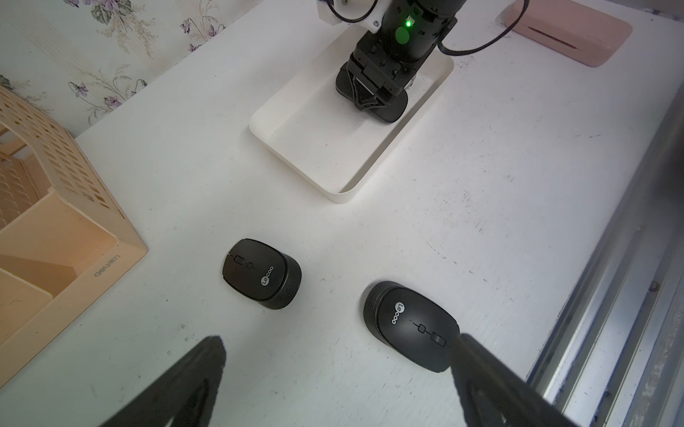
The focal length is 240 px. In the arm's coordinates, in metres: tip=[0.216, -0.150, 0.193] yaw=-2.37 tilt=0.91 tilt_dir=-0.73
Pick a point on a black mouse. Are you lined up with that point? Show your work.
Black mouse: pixel (404, 319)
Spot straight below the gripper: (354, 335)
Offset right in the picture ≈ 0.051 m
Offset up in the picture ≈ 0.013 m
Picture right, in the arm's axes = (cos(yaw), sin(yaw)) = (cos(-2.37), sin(-2.37)) = (-0.717, -0.697)
Picture up, in the arm's axes = (-sin(yaw), cos(yaw)) = (0.697, -0.717)
Move = offset right * picture right + offset up * picture up = 0.051 * (-0.717, -0.697) + 0.013 * (0.697, -0.717) = (-0.028, -0.045) m
New position = tip + move = (0.216, -0.150) + (-0.028, -0.045) = (0.188, -0.195) m
Length of the move = sqrt((-0.028)^2 + (-0.045)^2) = 0.053 m
Lined up (within 0.02 m)? 0.053 >= 0.02, so no
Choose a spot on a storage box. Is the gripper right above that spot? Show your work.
Storage box: pixel (72, 245)
Spot straight below the gripper: (354, 335)
Offset right in the picture ≈ -0.346 m
Offset up in the picture ≈ 0.097 m
Picture right, in the arm's axes = (cos(yaw), sin(yaw)) = (cos(-2.37), sin(-2.37)) = (-0.717, -0.697)
Picture up, in the arm's axes = (-sin(yaw), cos(yaw)) = (0.697, -0.717)
Move = offset right * picture right + offset up * picture up = -0.346 * (-0.717, -0.697) + 0.097 * (0.697, -0.717) = (0.316, 0.172) m
New position = tip + move = (0.216, -0.150) + (0.316, 0.172) = (0.532, 0.022) m
Length of the move = sqrt(0.316^2 + 0.172^2) = 0.360 m
Lined up (within 0.02 m)? 0.360 >= 0.02, so no
